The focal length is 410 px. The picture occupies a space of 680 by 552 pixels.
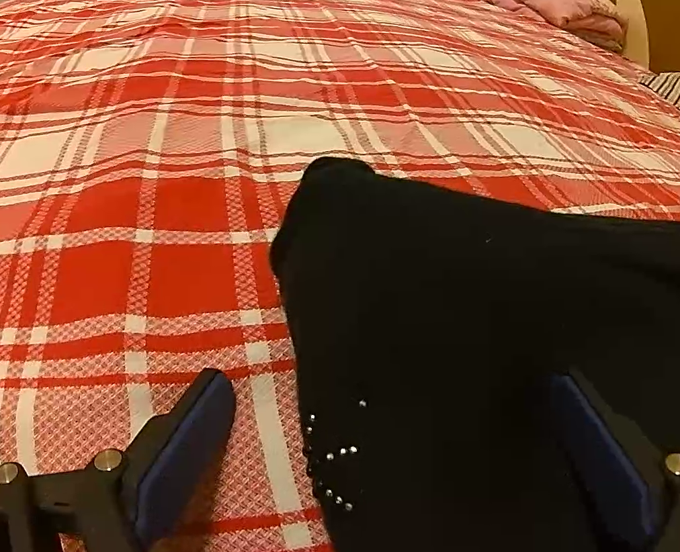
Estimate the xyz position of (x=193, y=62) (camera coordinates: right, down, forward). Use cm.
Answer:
(-12.1, -16.6, 28.4)

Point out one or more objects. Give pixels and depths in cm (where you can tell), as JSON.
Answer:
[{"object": "black pants", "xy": [487, 332]}, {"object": "bed", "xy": [119, 131], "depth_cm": 20.1}]

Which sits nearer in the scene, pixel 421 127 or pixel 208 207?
pixel 208 207

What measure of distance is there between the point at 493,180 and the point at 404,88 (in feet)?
0.43

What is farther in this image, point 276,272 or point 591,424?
point 276,272

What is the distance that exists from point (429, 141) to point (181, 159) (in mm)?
147

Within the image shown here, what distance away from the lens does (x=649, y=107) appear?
514 millimetres

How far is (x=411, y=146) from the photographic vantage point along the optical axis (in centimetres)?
23.5

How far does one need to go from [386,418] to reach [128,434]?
2.86 inches

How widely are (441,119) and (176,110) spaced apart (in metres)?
0.18

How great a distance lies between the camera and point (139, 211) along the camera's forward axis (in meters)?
0.16

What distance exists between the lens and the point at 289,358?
128mm

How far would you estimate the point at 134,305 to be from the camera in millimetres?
128

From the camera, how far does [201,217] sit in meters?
0.16

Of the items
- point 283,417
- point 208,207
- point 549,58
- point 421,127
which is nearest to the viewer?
point 283,417

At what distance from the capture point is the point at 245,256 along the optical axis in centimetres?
15.4

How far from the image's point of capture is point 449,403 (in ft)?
0.34

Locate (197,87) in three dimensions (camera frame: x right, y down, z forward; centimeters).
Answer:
(-10.1, -12.6, 25.0)
